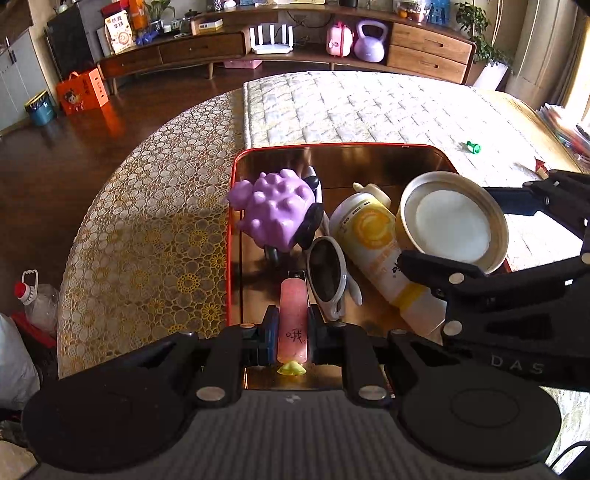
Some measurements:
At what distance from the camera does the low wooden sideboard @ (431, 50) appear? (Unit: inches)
Seen from the camera, the low wooden sideboard @ (431, 50) lies at a depth of 44.2 inches.

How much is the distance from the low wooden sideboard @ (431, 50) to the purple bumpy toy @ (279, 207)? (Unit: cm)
The segment joining the low wooden sideboard @ (431, 50) and the purple bumpy toy @ (279, 207) has a length of 165.5 centimetres.

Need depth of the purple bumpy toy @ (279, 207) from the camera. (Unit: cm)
Relative to the camera, the purple bumpy toy @ (279, 207) sits at a depth of 15.7 centimetres.

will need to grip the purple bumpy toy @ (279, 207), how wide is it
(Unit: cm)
The span of the purple bumpy toy @ (279, 207) from edge to edge is 5.1 centimetres.

